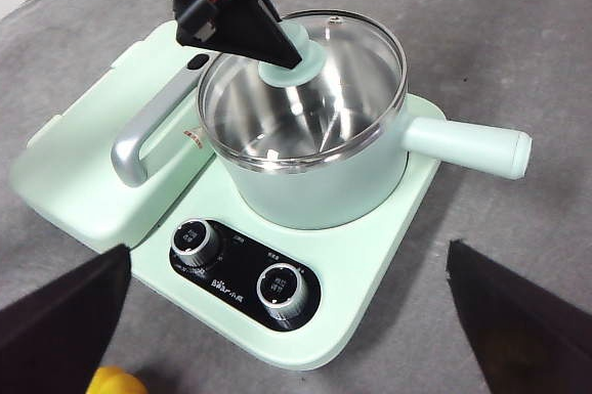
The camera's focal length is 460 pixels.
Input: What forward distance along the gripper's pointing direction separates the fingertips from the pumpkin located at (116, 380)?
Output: I'd say 14.6 centimeters.
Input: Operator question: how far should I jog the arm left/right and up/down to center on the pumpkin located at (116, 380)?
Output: That's 12.5 centimeters to the left and 20.5 centimeters down.
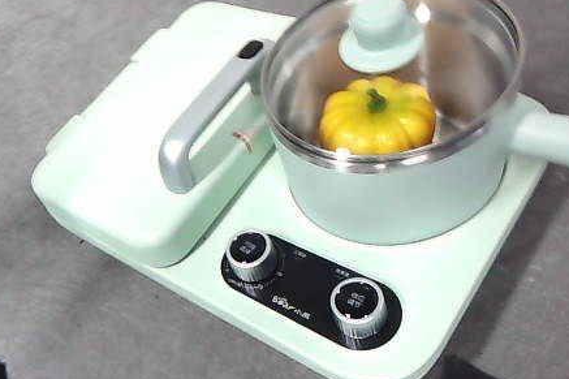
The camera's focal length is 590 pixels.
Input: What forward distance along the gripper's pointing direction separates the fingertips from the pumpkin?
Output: I'd say 29.9 centimeters.
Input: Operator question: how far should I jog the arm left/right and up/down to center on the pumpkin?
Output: That's 10.7 centimeters to the right and 0.3 centimeters up.
